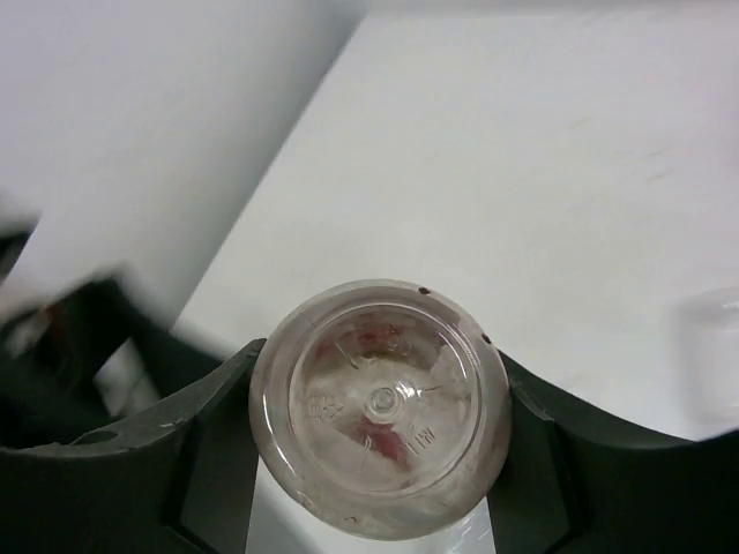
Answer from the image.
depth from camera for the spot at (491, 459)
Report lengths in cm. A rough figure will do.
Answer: about 10 centimetres
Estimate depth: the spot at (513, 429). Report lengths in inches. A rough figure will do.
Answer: about 4 inches
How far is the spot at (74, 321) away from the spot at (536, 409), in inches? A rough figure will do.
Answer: about 11 inches
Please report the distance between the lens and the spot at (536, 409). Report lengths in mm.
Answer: about 88 millimetres
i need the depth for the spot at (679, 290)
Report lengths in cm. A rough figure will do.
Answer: about 38 centimetres
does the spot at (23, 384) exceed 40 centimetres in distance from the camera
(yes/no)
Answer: no
